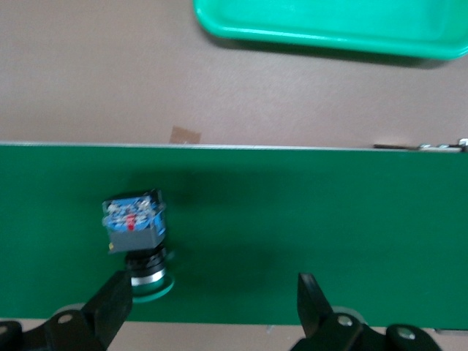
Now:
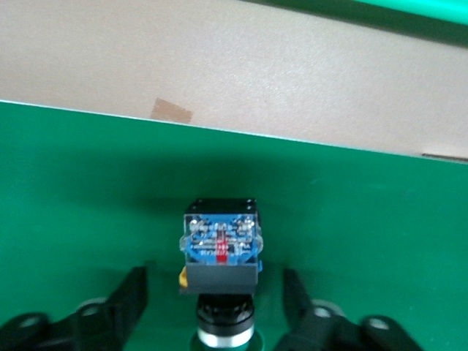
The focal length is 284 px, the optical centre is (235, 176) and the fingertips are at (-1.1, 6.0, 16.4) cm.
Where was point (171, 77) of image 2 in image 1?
[182, 109]
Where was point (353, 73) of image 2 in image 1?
[316, 92]
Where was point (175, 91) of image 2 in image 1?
[186, 119]
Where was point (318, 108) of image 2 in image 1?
[293, 120]
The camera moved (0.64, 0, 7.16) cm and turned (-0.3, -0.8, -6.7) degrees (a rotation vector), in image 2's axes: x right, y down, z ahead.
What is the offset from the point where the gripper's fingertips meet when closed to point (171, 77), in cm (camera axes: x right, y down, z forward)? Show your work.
Same point in image 1: (182, 109)
Lens distortion: small
With the camera's turn undone = (182, 109) rotated by (0.3, 0.8, 6.7) degrees = (194, 102)
Parallax in y = 102 − 77 = 25 px
Pixels from centre = 102 − 176 = -74 px
Depth = (focal length × move down − pixels from centre × move ahead) ÷ parallax = (284 × 0 − (-74) × 7.16) ÷ 25 = (0 − (-529.84)) ÷ 25 = 529.84 ÷ 25 = 21.2 cm
Right of the camera = (x − centre x) × depth ÷ focal length = (171 − 235) × 21.2 ÷ 284 = -4.8 cm
Down from the camera = (y − centre y) × depth ÷ focal length = (77 − 176) × 21.2 ÷ 284 = -7.4 cm
From the fingertips = (right, down, depth) − fingertips = (-4.8, -7.4, 21.2) − (-1.1, 6.0, 16.4) = (-3.7, -13.4, 4.8) cm
Between the fingers? no
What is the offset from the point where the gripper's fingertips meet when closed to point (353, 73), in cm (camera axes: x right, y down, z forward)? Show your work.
Same point in image 1: (316, 92)
Lens distortion: small
With the camera's turn undone = (316, 92) rotated by (0.3, 0.8, 6.7) degrees = (330, 100)
Parallax in y = 100 − 73 = 27 px
Pixels from centre = 100 − 176 = -76 px
Depth = (focal length × move down − pixels from centre × move ahead) ÷ parallax = (284 × 0 − (-76) × 7.16) ÷ 27 = (0 − (-544.16)) ÷ 27 = 544.16 ÷ 27 = 20.2 cm
Right of the camera = (x − centre x) × depth ÷ focal length = (353 − 235) × 20.2 ÷ 284 = 8.4 cm
Down from the camera = (y − centre y) × depth ÷ focal length = (73 − 176) × 20.2 ÷ 284 = -7.3 cm
From the fingertips = (right, down, depth) − fingertips = (8.4, -7.3, 20.2) − (-1.1, 6.0, 16.4) = (9.5, -13.3, 3.8) cm
Between the fingers? no
